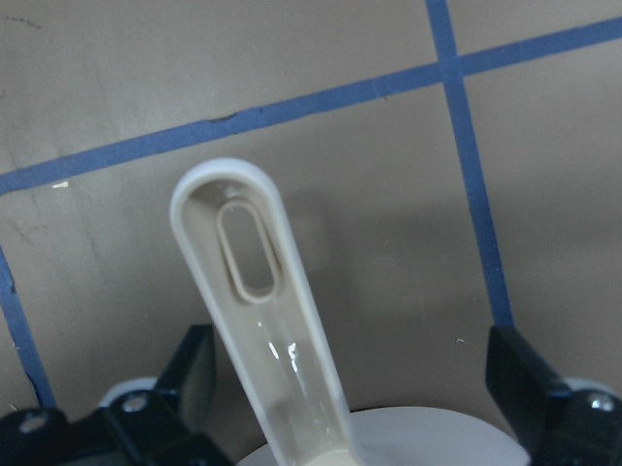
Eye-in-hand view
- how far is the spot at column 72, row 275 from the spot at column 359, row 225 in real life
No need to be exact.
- 6 in
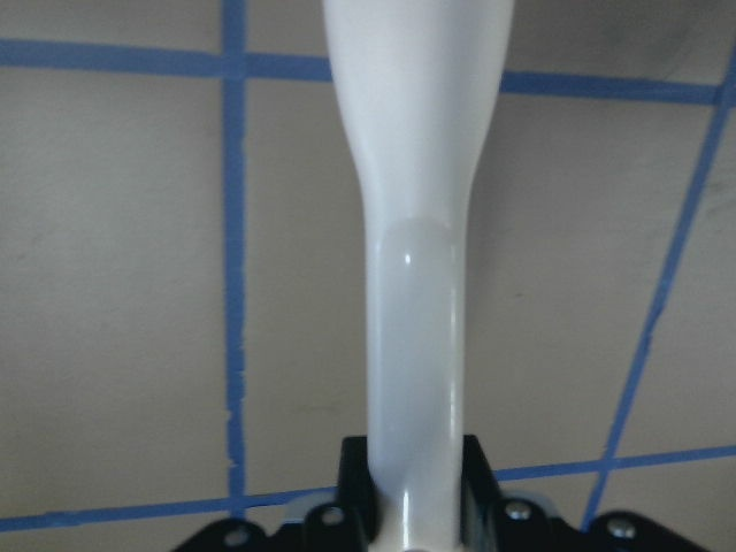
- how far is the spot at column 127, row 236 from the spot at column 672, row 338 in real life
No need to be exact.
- 12 in
